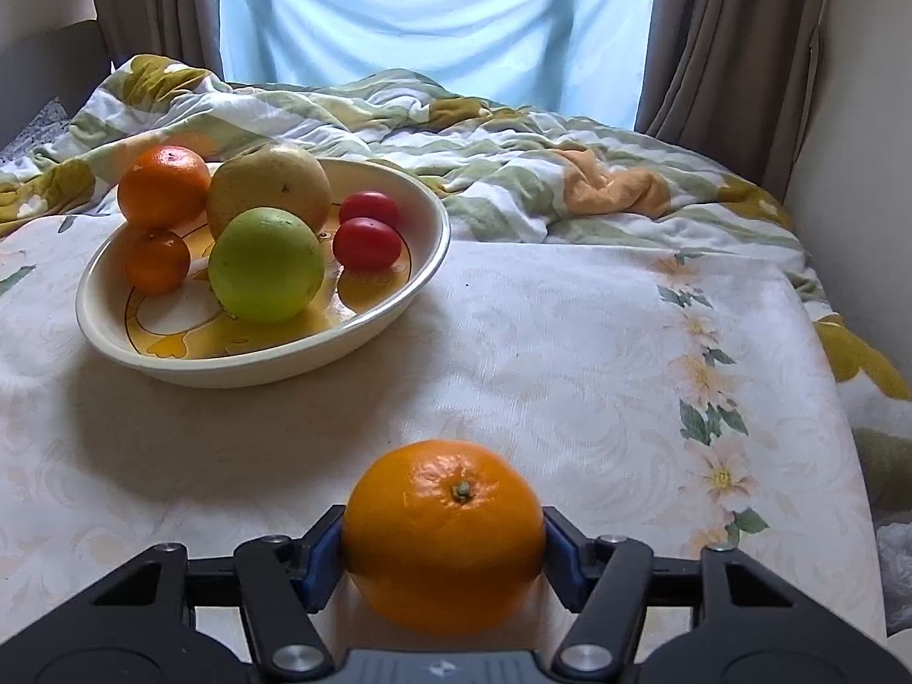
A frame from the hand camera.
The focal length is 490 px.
So which is further, the bowl at (105, 311) or the orange at (444, 535)?
[A] the bowl
[B] the orange

[A]

Set the gripper width for the orange at (444, 535): how wide is it?
[A] 49 mm
[B] 97 mm

[A]

How long would a straight line from the orange at (444, 535) to the bowl at (105, 311) be?
[A] 213 mm
[B] 304 mm

[A]

